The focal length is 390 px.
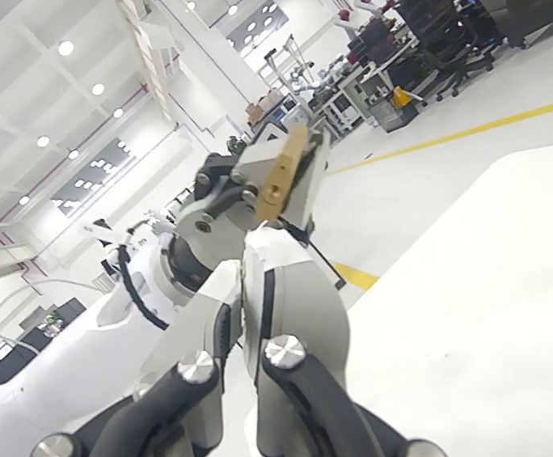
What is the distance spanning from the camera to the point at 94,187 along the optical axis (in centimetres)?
591.9

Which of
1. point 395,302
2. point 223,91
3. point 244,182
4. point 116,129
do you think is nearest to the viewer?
point 244,182

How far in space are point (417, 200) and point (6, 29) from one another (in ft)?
13.182

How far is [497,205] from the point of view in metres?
0.554

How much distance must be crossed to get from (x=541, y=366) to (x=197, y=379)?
342 mm

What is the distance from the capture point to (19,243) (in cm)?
566.2

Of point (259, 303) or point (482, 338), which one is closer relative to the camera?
point (259, 303)

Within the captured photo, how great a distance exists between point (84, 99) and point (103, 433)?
6247 mm

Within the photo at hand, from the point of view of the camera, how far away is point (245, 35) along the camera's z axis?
20.564 ft

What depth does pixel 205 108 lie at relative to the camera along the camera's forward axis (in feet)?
19.854

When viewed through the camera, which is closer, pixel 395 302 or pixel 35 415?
pixel 35 415

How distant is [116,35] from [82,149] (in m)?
1.865

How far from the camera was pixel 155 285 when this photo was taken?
29.8 centimetres

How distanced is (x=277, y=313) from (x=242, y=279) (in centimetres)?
2.6

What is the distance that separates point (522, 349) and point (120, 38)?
19.164 feet

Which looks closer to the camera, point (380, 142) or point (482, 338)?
point (482, 338)

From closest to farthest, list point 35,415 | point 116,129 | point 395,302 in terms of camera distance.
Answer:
point 35,415, point 395,302, point 116,129

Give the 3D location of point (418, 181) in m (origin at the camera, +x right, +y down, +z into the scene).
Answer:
(0.993, -0.330, 2.847)

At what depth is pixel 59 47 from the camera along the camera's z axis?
4.233 m

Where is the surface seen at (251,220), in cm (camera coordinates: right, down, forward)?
(-1.3, -0.6, 23.8)

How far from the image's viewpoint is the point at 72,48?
4432 mm

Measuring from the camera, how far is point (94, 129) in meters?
5.962

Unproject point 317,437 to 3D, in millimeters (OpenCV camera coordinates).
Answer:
(9, 40, 73)
